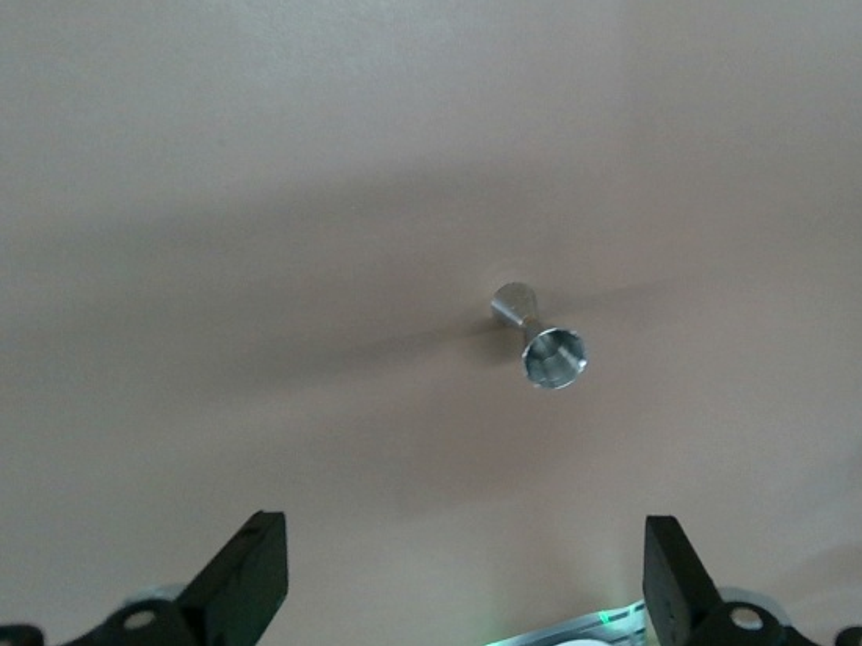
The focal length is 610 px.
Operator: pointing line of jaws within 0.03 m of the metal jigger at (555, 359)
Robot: no
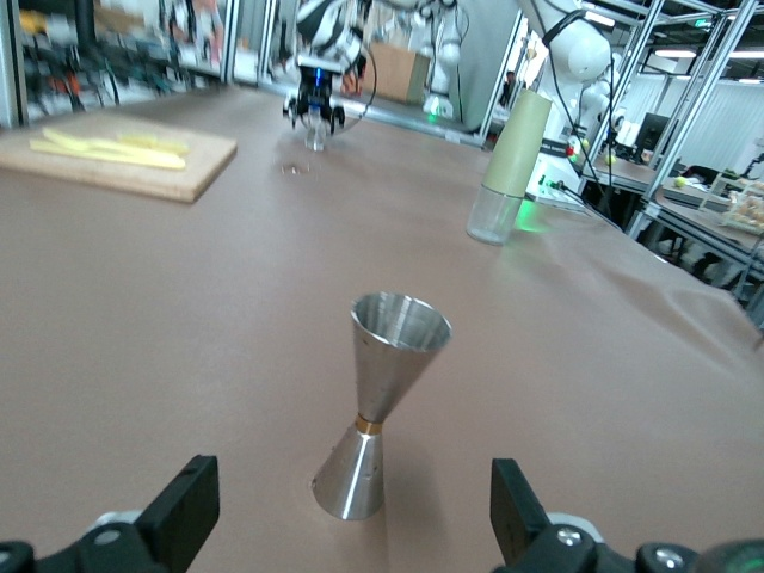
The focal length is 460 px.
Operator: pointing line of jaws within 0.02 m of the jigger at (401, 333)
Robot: no
